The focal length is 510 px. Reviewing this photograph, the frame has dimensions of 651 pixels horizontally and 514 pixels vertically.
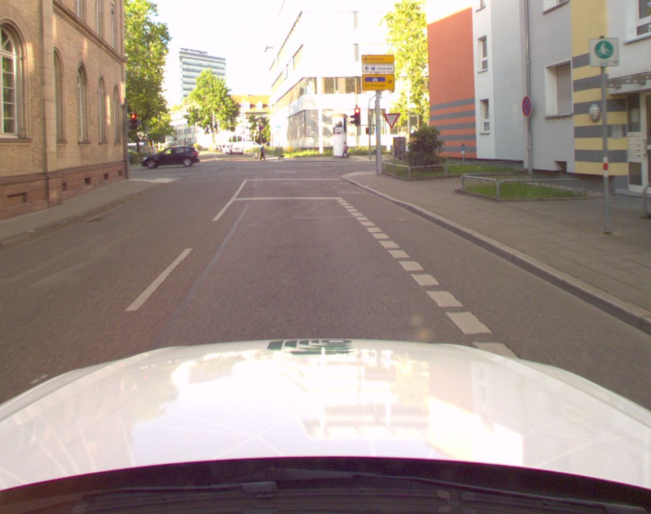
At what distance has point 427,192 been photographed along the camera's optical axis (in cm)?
1499

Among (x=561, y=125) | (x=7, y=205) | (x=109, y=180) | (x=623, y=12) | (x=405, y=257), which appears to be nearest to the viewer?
(x=405, y=257)

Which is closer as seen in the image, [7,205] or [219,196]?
[7,205]

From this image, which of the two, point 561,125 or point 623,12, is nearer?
point 623,12

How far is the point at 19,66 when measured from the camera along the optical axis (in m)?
11.7

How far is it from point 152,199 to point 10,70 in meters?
5.77

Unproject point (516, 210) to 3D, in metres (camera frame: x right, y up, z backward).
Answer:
(3.77, 0.95, -10.42)

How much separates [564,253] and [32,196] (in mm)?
11888

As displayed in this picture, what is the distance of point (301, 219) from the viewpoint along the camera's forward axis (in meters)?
10.6

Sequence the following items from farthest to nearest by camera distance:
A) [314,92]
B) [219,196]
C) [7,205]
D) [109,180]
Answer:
[314,92] → [109,180] → [219,196] → [7,205]

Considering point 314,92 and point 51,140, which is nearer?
point 51,140

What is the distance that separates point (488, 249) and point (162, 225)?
6.38m

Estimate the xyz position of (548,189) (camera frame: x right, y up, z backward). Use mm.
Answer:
(5422, 1669, -12769)

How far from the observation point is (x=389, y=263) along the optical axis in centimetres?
677

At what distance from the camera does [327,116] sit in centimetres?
5728

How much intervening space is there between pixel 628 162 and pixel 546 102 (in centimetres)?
302

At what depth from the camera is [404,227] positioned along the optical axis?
9.69 metres

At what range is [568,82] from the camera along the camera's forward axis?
1288 cm

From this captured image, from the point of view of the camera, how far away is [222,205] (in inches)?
525

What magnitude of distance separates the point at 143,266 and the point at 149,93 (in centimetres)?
4367

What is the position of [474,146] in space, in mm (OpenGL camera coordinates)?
(6967, 5165, -23923)

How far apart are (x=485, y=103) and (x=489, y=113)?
98cm

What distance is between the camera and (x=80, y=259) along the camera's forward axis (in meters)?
7.47
